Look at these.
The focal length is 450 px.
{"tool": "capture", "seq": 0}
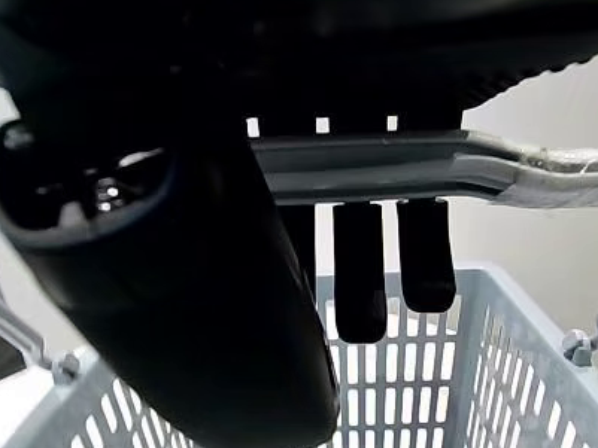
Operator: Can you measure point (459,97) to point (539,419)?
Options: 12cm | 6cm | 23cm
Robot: 23cm
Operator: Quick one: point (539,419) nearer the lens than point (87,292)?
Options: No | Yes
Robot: No
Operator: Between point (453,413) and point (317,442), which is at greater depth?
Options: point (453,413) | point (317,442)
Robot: point (453,413)
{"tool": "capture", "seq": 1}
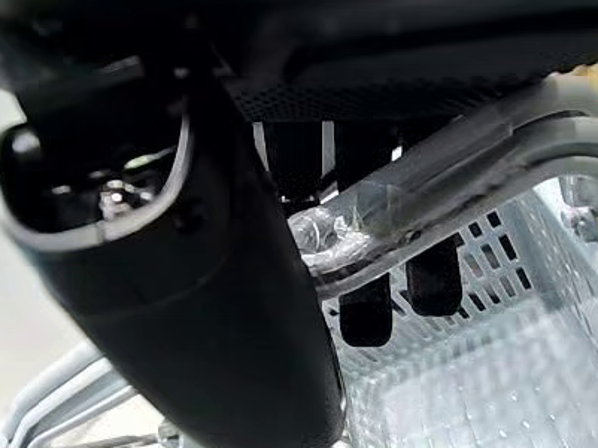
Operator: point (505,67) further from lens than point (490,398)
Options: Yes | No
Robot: No
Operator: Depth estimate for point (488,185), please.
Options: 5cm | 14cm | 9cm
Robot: 9cm
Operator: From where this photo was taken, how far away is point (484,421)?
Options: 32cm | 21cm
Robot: 32cm
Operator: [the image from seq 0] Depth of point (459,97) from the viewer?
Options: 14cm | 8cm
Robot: 8cm
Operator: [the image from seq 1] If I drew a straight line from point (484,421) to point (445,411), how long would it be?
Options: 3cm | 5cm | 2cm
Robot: 3cm
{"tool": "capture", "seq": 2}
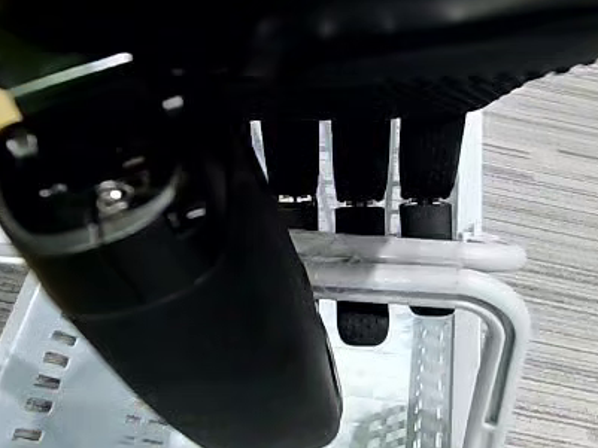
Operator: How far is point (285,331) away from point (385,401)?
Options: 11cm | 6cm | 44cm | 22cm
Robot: 44cm
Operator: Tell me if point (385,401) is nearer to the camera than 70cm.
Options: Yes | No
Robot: Yes
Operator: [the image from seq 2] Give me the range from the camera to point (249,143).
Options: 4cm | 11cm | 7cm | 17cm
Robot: 7cm
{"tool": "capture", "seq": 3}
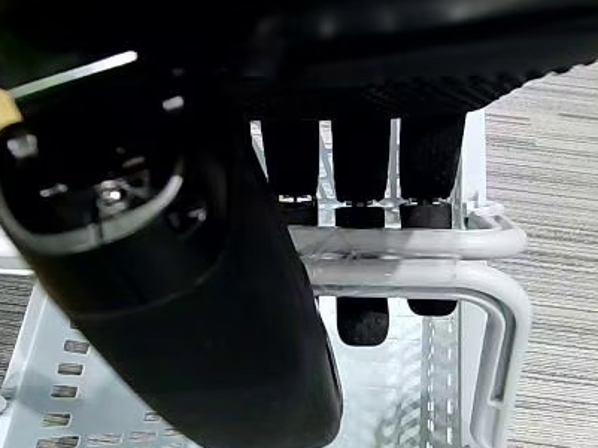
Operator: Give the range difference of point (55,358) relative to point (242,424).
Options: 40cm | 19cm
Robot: 19cm
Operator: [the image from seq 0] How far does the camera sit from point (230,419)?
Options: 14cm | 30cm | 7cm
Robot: 7cm
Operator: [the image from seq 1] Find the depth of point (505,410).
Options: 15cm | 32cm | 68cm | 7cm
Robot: 32cm
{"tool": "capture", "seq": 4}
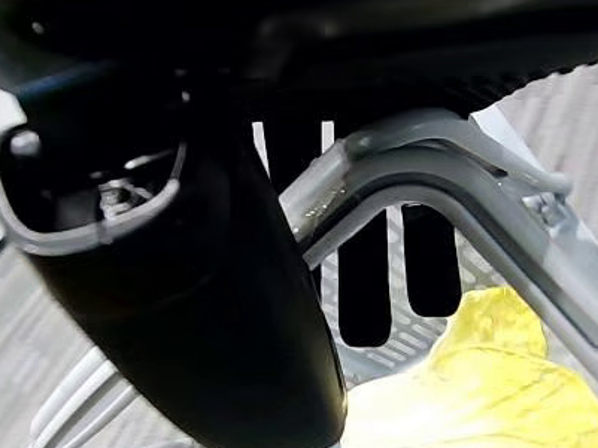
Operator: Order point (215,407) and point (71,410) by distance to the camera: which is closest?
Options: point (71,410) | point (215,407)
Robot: point (215,407)
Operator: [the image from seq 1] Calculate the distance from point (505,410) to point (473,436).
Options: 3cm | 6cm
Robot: 3cm
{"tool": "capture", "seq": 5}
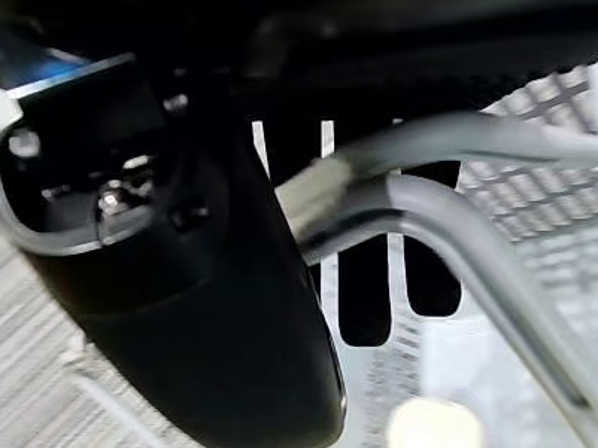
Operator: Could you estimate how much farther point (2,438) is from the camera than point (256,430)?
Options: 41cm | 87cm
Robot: 87cm
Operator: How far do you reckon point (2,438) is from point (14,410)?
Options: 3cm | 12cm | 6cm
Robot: 6cm
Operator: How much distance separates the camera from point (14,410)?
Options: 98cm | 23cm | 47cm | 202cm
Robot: 98cm
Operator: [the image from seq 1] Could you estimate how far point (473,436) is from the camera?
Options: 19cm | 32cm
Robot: 32cm
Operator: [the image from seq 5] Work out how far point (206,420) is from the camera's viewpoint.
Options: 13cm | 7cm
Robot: 7cm
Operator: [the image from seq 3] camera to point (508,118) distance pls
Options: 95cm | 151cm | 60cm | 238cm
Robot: 95cm
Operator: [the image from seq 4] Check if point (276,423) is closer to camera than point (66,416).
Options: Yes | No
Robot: Yes
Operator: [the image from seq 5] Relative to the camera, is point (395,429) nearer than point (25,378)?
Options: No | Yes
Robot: Yes
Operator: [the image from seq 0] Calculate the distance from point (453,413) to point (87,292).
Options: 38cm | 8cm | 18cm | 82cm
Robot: 38cm
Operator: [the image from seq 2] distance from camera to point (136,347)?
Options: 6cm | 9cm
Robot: 6cm
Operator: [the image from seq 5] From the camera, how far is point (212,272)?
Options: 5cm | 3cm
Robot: 5cm
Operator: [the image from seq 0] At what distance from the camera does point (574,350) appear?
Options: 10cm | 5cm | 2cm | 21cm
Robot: 21cm
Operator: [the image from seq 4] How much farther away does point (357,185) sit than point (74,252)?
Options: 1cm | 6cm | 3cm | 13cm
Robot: 3cm
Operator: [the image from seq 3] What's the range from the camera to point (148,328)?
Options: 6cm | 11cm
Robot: 6cm
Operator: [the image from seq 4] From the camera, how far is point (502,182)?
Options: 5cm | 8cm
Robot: 8cm
